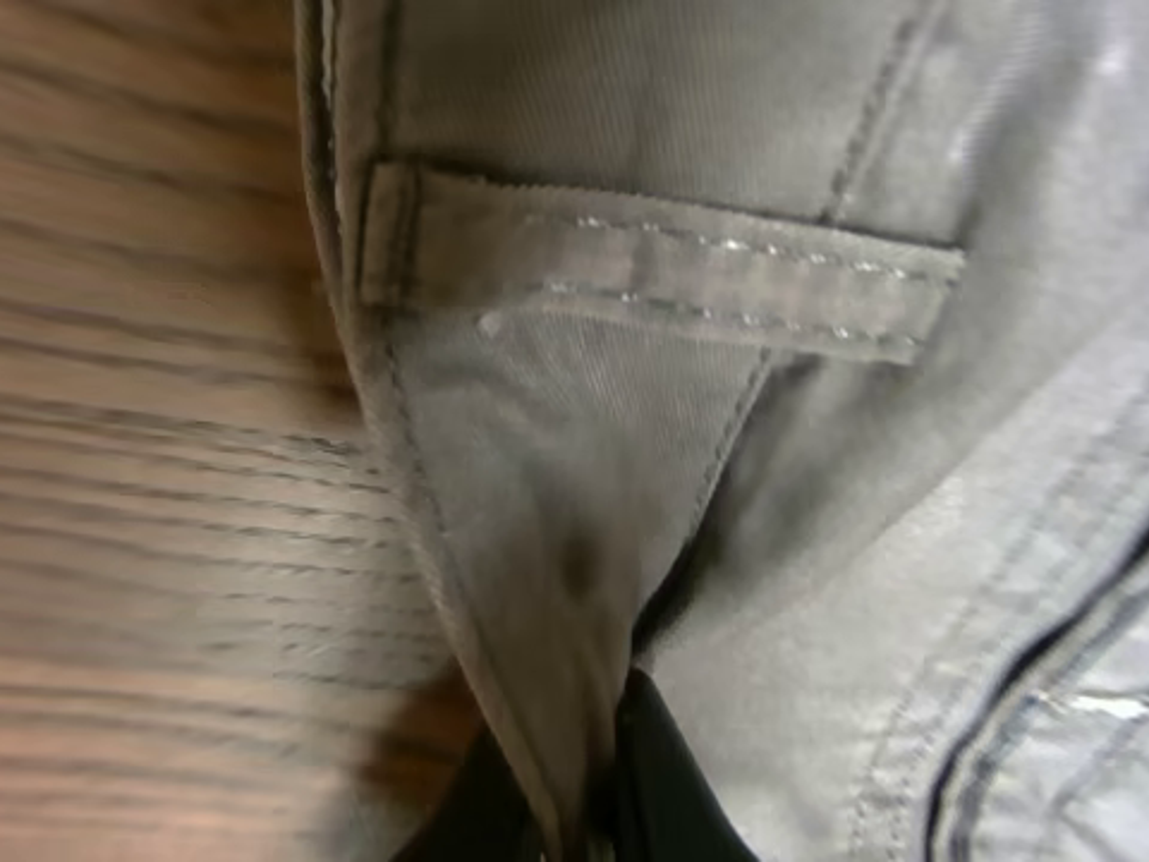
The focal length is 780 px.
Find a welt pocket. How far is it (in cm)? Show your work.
Position in the image: (709, 274)
Edge pixels: (364, 231), (943, 303)
Apparent size = √((943 - 364)² + (303 - 231)²) = 583 px
Physical size ≈ 6.8 cm
Depth = focal length · physical size / apparent size = 780 · 6.8 / 583 = 9.1 cm
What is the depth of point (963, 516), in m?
0.11
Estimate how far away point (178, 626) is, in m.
0.11
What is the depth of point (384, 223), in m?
0.08
